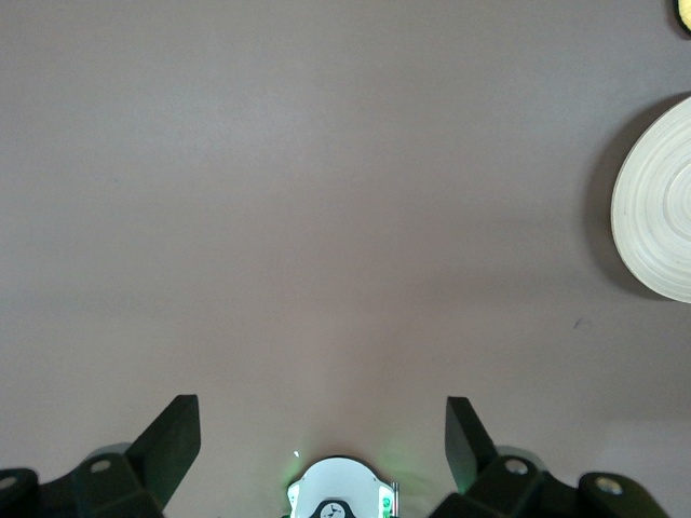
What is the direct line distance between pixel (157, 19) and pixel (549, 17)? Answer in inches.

roughly 21.0 in

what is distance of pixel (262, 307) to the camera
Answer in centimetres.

roughly 67.2 cm

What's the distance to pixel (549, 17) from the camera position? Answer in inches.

roughly 21.6 in

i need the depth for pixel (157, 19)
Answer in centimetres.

roughly 57.8 cm

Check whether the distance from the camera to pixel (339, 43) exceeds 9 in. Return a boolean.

true

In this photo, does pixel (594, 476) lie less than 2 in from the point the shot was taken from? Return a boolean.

false

